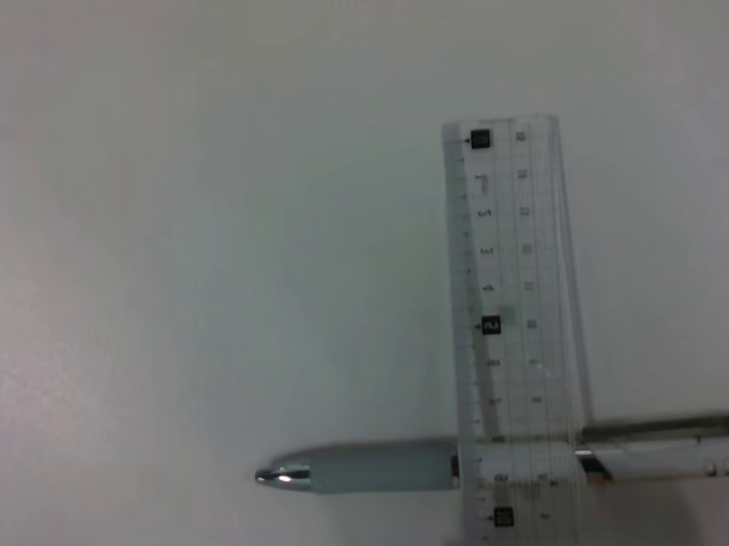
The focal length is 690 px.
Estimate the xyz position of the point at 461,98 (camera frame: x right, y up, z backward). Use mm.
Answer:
(24, 48, -186)

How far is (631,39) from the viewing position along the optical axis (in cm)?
18.3

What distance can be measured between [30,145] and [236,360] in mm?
83

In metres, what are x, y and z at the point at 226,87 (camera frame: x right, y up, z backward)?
(-0.040, 0.051, -0.190)

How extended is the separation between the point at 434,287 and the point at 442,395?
3.0 centimetres

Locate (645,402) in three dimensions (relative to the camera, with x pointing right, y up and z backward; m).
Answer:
(0.075, -0.035, -0.190)

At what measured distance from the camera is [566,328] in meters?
0.19

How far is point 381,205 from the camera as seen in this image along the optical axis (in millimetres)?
190

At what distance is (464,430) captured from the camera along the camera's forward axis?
0.19m

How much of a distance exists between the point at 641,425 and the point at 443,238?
0.07m

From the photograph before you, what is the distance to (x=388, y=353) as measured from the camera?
0.634 ft

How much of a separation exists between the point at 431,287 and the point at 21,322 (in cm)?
11.7

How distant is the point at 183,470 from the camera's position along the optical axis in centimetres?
19.9

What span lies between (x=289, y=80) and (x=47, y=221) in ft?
0.26

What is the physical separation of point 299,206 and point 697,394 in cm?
12.0

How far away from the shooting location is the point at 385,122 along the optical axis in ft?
0.62

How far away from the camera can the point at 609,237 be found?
0.614 feet

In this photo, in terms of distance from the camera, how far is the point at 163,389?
0.647 feet
